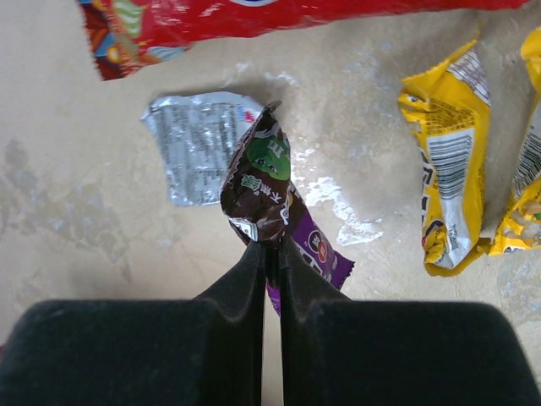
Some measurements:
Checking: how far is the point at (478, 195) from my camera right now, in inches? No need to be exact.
7 inches
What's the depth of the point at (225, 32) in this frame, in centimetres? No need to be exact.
16 centimetres
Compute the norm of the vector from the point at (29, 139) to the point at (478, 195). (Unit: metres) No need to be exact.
0.35 metres
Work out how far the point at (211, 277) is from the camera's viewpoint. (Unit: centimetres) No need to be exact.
31 centimetres
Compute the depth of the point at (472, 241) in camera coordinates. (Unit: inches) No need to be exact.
7 inches
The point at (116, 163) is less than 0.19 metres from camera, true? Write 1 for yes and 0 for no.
0
